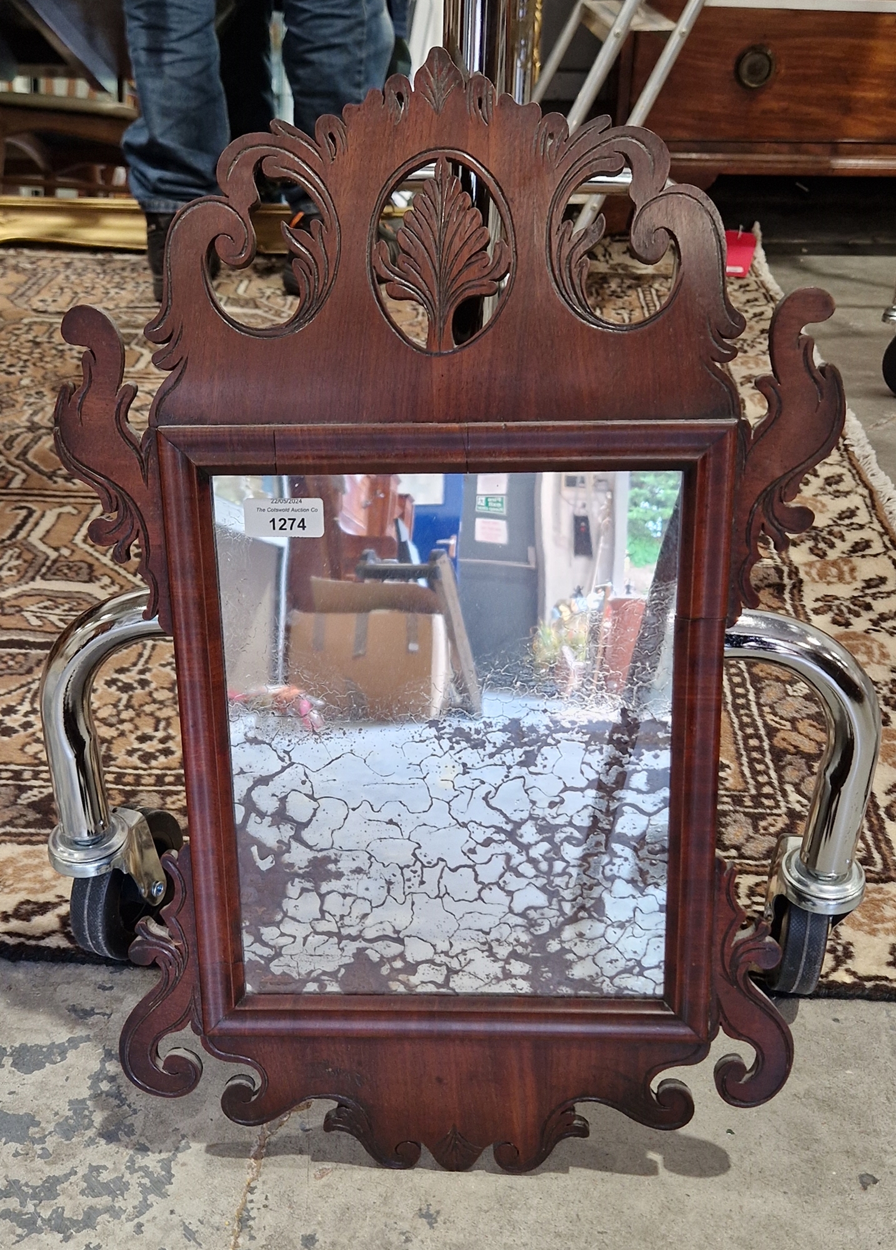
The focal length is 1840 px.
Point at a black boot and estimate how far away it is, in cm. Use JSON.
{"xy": [156, 246], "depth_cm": 285.1}
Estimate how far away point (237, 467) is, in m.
1.107
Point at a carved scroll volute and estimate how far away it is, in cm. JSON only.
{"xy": [783, 439], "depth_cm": 109.5}
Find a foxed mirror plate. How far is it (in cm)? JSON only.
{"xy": [448, 729], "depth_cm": 120.1}
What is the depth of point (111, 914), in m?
1.284
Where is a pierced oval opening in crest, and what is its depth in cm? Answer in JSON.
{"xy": [442, 251], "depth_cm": 108.9}
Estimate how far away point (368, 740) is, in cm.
120.5
